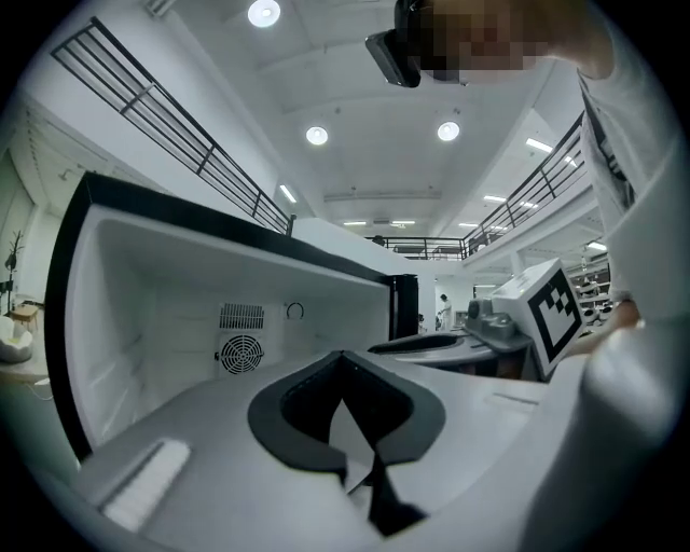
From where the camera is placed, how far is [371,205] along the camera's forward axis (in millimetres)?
6658

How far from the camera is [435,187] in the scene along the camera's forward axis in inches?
201.78

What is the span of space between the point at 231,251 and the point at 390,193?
6864 millimetres

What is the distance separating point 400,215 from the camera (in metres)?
7.037

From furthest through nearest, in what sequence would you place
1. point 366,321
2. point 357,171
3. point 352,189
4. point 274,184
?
point 352,189 → point 357,171 → point 274,184 → point 366,321

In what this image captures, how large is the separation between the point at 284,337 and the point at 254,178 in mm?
4185

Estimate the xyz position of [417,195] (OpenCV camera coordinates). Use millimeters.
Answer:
(3020, -3127, 5741)

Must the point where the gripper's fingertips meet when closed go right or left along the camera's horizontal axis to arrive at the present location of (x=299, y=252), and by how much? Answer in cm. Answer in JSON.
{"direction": "left", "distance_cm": 5.0}

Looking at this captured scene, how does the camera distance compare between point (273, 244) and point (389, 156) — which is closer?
point (273, 244)

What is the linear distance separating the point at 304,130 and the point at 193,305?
5.323 m

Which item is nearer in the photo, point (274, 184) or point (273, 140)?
point (273, 140)

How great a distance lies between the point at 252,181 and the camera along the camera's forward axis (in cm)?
301.6

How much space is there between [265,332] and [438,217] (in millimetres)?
8357

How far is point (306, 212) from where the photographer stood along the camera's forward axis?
6.373 m

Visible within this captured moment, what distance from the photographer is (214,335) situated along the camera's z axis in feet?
0.781

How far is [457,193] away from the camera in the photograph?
5088mm

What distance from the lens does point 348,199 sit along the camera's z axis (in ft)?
21.162

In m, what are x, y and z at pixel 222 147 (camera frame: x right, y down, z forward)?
(-2.191, -2.356, 2.140)

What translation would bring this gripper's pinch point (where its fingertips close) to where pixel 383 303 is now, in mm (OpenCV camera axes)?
(68, -1, 176)

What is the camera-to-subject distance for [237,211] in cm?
266.3

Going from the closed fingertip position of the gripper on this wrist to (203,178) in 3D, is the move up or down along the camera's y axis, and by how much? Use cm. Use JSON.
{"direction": "up", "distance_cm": 157.5}

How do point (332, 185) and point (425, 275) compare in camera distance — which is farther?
point (332, 185)

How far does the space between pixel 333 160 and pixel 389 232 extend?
469.9cm

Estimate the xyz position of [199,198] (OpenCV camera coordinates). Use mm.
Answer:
(-2084, -1117, 1825)

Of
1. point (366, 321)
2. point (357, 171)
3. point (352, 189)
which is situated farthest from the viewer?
point (352, 189)

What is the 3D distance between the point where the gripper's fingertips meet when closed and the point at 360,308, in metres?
0.209

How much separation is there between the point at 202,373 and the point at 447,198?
766.0 centimetres
